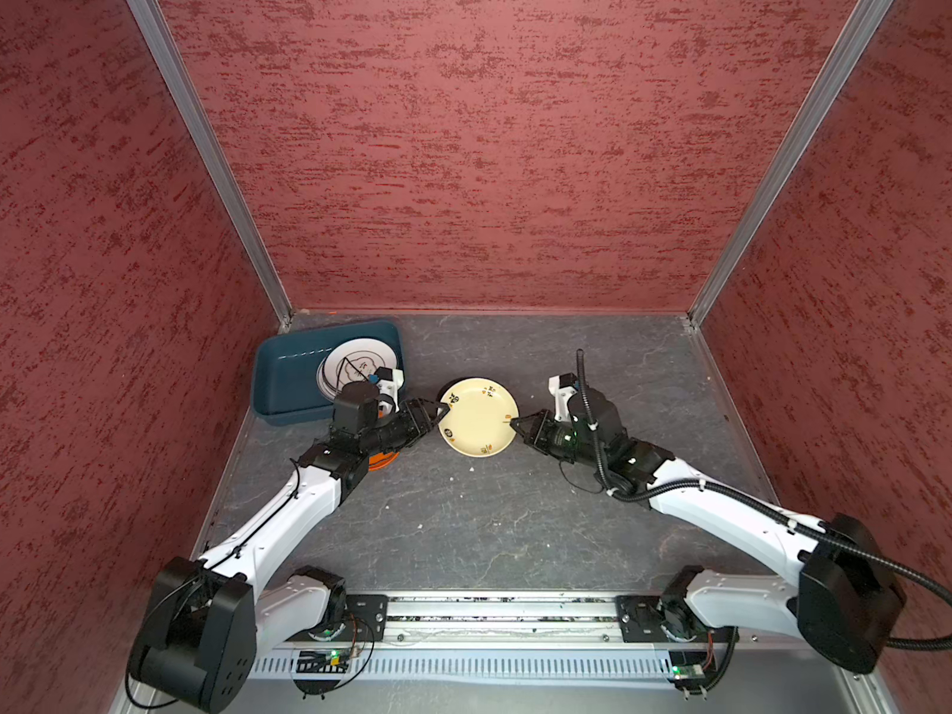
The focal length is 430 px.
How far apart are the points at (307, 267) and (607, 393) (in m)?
0.856
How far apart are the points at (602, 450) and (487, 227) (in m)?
0.650
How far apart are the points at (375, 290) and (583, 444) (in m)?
0.784
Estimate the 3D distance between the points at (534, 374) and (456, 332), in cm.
25.5
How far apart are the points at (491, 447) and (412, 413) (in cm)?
16.8
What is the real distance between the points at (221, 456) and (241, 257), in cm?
48.1
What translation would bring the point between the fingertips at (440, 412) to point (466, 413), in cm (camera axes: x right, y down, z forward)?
4.9, 0.2, -0.5
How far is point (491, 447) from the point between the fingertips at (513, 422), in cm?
6.2
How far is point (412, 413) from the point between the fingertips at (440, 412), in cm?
10.8
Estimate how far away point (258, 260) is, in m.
1.111
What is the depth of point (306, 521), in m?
0.531
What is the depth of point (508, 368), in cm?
113.2
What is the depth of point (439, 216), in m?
1.035
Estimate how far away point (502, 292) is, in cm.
122.9
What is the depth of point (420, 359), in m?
1.139
